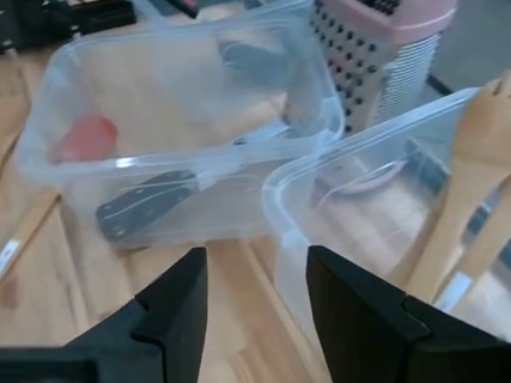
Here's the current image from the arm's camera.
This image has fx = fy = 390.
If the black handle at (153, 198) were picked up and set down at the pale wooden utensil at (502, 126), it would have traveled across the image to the right.
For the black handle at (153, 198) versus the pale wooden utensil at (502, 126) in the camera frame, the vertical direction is down.
